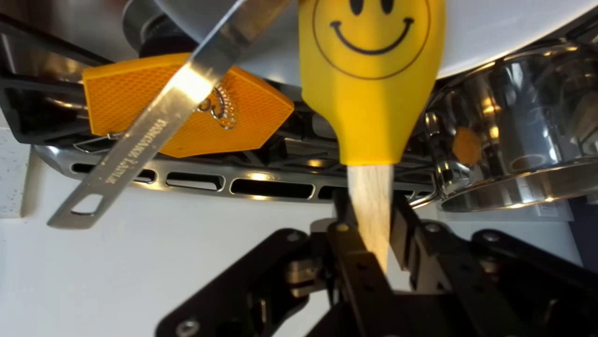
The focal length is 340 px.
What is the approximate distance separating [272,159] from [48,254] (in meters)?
0.286

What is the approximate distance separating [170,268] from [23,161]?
212mm

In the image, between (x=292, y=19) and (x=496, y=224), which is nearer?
(x=292, y=19)

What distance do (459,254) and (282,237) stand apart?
0.183ft

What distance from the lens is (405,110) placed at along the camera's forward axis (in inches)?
5.70

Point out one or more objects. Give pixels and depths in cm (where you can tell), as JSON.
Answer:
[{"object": "metal ladle", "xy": [140, 140], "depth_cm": 15.6}, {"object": "orange pot holder", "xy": [187, 117]}]

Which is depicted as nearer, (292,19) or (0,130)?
(292,19)

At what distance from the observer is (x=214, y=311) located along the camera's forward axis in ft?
0.279

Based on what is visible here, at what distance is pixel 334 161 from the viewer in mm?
507

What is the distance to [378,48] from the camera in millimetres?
137

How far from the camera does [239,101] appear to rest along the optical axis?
0.963 feet

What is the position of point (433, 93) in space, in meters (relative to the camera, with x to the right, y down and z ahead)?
(0.123, -0.071, 0.318)

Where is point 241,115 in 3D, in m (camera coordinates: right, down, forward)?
(-0.055, -0.050, 0.316)

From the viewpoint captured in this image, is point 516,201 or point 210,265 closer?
point 516,201

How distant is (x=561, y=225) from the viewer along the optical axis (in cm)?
108.6

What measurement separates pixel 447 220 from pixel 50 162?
75.7 cm

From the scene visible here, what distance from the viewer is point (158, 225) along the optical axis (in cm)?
46.0

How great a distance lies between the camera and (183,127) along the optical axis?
0.329 m
